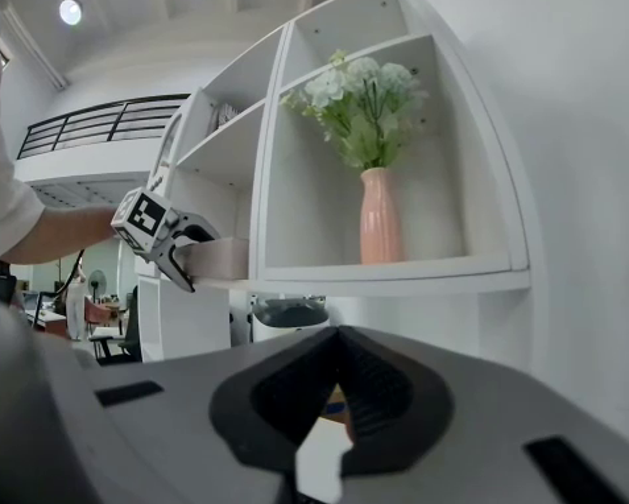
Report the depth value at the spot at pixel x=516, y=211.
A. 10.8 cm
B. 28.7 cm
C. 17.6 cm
A
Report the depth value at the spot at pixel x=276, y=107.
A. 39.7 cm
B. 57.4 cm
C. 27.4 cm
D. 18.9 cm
C
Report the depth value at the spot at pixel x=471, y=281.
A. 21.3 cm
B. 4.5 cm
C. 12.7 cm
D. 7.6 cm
C
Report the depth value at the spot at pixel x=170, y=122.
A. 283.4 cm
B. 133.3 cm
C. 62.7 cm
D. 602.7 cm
C
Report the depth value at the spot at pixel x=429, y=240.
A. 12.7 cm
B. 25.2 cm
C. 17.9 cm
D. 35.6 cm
D
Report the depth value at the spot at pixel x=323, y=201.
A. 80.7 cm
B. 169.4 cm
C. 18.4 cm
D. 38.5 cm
D
